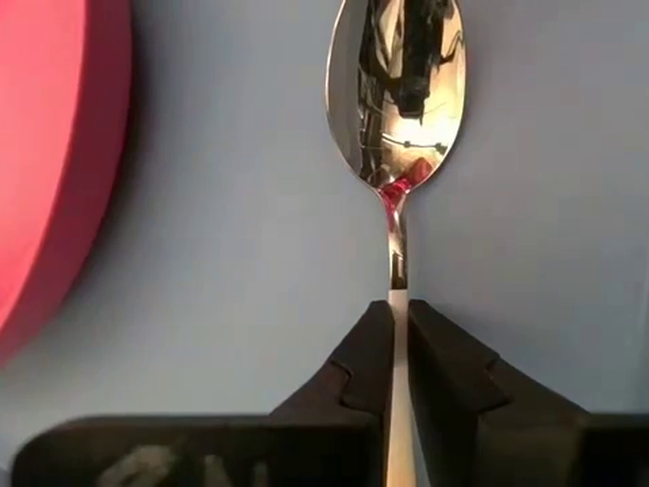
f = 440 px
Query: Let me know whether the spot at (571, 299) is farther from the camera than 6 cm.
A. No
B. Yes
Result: B
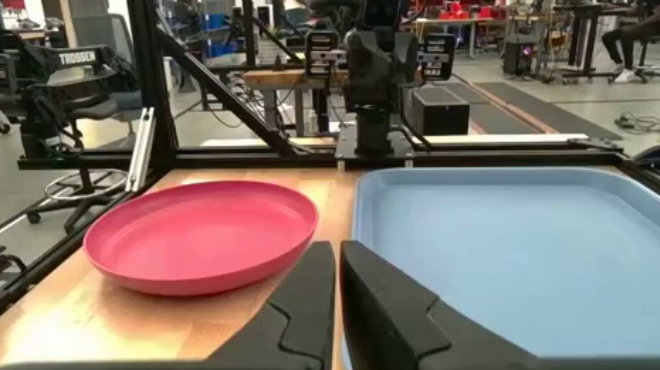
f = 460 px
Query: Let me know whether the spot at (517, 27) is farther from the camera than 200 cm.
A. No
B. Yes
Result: B
